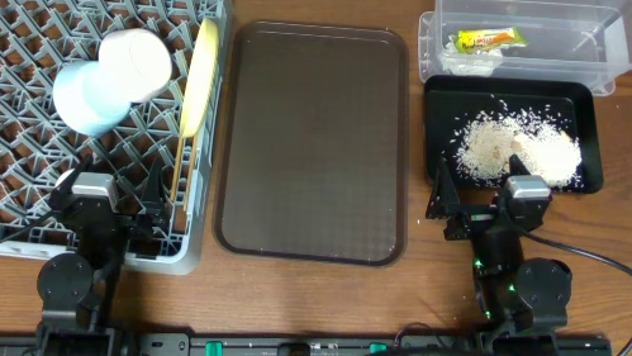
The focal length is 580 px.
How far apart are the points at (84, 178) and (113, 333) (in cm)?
21.0
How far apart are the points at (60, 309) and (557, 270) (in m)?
0.510
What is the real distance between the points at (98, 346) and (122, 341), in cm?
7.0
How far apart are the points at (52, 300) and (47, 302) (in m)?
0.005
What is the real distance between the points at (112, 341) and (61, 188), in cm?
19.3
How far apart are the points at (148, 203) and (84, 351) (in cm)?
17.5
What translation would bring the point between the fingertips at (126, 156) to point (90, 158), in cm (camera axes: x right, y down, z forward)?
-4.6, 0.3, -0.3
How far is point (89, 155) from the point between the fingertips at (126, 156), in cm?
4.7
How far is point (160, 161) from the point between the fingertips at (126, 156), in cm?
5.0
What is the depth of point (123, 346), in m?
0.698
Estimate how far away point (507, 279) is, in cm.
61.4
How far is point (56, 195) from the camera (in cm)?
70.2
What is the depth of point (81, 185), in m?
0.757
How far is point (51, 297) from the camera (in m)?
0.583
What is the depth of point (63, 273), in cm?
59.4
